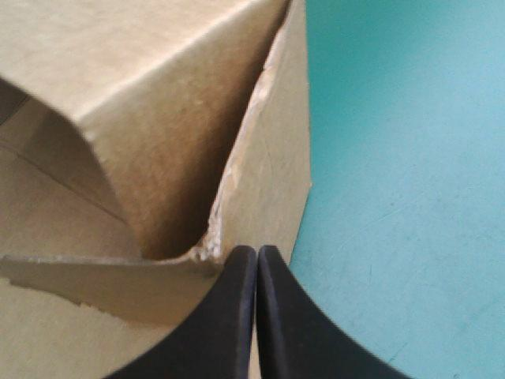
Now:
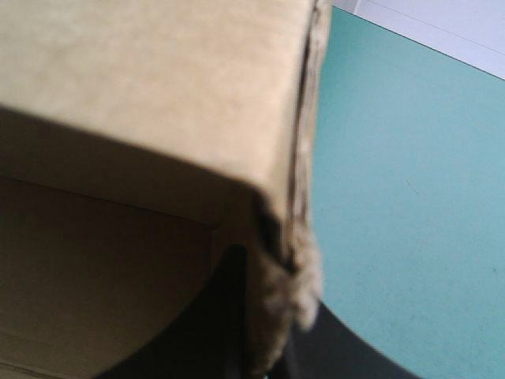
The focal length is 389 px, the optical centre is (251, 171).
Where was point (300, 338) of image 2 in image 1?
on the gripper
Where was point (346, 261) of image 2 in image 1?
[406, 162]
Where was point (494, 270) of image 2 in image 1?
out of view
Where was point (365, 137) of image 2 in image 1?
[442, 62]
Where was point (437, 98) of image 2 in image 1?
out of view
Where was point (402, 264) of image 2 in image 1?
[456, 166]
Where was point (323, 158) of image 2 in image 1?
[399, 81]
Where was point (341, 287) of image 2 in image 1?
[399, 180]
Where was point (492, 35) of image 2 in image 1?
out of view
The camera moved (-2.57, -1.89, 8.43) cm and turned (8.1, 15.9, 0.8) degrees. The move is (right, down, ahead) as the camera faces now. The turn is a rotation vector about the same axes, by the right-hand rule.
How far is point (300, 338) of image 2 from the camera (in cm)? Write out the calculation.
Match in image 1: it moves with the camera, so can't triangulate
Estimated depth ≈ 7.2 cm
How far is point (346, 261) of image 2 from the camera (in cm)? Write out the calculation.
Match in image 1: (406, 162)
Lens distortion: small
With the camera's turn undone = (406, 162) rotated by (-8.1, -15.9, -0.8) degrees = (291, 215)
Parallax in x = 291 − 346 = -55 px
Pixels from centre = 291 − 251 = 40 px
Depth = (focal length × move right − pixels from centre × move ahead) / parallax = (389 × (-2.57) − 40 × 8.43) / (-55) = (-999.73 − 337.2) / (-55) = -1336.93 / (-55) = 24.3 cm
